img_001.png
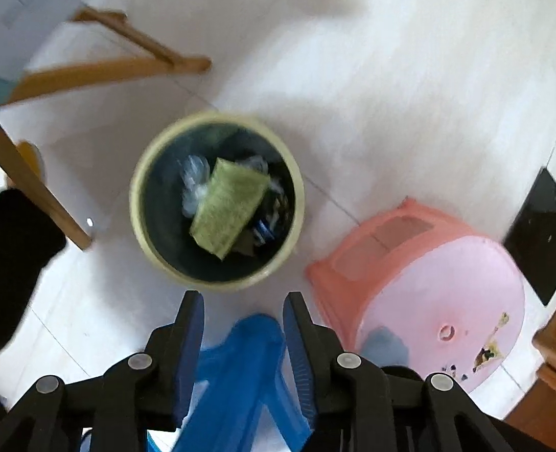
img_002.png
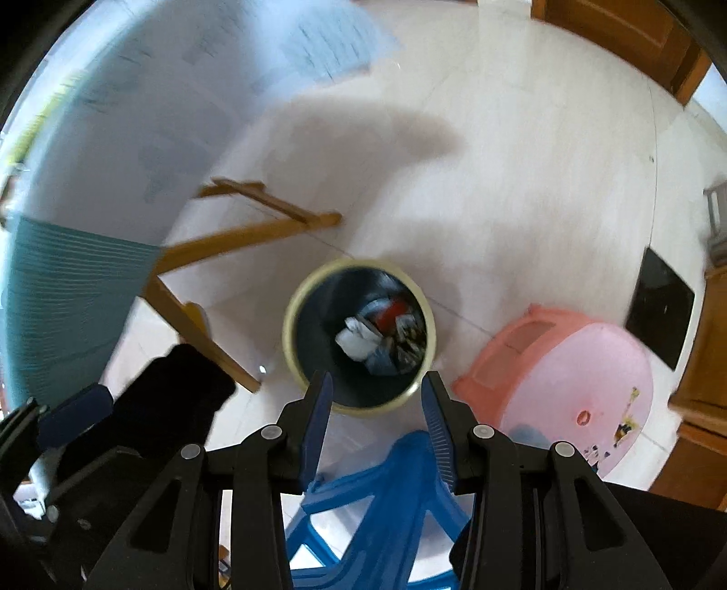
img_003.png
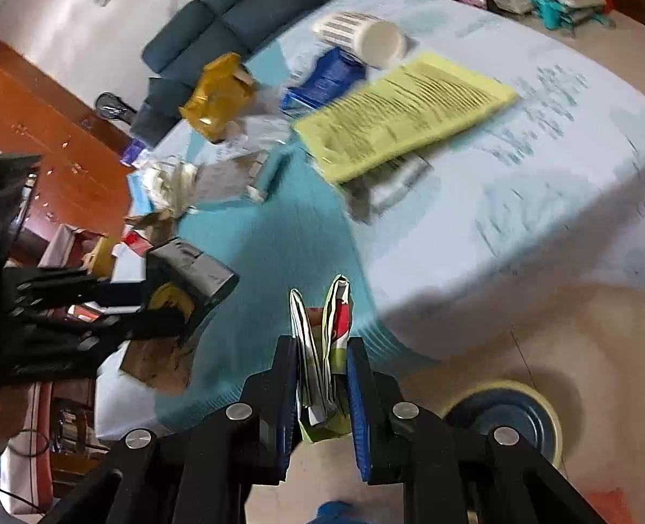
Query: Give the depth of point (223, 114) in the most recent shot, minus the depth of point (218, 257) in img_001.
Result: -22.3 cm.
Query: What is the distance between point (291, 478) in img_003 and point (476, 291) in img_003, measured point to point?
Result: 97.1 cm.
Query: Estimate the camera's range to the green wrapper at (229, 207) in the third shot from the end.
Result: 51.9 cm.
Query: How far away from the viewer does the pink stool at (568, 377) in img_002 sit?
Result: 27.7 cm.
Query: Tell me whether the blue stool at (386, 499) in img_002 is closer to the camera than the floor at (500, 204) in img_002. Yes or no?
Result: Yes.
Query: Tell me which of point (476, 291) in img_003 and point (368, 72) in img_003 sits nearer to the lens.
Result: Point (476, 291) in img_003.
